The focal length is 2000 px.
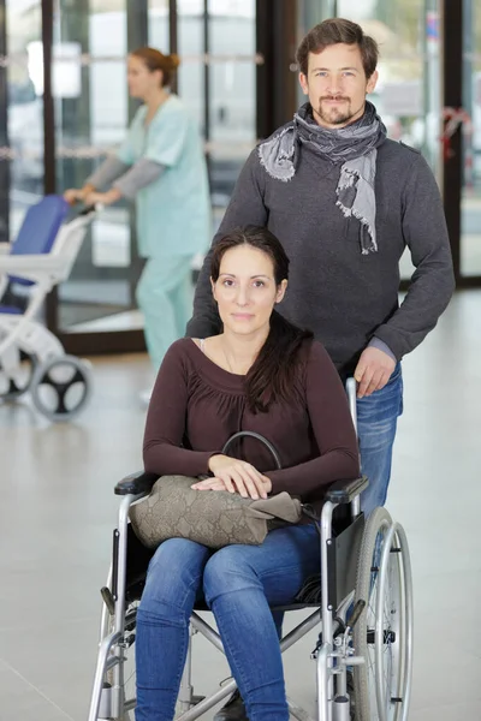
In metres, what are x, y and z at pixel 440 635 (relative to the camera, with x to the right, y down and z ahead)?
(0.47, 0.64, 4.66)

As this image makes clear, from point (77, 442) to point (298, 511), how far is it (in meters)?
4.25

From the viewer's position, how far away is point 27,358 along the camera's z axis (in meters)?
10.4

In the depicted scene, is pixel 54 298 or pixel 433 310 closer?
pixel 433 310

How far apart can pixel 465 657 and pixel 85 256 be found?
20.8 feet

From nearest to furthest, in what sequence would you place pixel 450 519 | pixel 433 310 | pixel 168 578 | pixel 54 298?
1. pixel 168 578
2. pixel 433 310
3. pixel 450 519
4. pixel 54 298

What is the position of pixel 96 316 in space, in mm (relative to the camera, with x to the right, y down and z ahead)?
(-764, -233, 10664)

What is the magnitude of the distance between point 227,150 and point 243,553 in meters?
8.17

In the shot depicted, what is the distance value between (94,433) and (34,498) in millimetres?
1420

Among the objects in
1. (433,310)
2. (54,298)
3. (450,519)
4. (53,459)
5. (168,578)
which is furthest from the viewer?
(54,298)

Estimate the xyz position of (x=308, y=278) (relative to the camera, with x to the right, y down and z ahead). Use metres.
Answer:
(0.13, -0.16, 3.94)

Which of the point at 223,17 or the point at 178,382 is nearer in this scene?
the point at 178,382

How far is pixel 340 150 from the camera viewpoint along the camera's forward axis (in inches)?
152

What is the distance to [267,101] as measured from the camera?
11870mm

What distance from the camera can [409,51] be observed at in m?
13.8

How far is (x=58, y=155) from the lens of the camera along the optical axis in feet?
34.0

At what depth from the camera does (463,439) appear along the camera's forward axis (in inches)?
301

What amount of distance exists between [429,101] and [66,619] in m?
9.63

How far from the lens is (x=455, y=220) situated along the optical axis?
14186 mm

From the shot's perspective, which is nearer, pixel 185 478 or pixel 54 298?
pixel 185 478

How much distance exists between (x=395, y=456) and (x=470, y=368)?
248cm

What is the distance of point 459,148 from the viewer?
14.2 meters

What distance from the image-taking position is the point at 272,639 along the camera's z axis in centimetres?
322
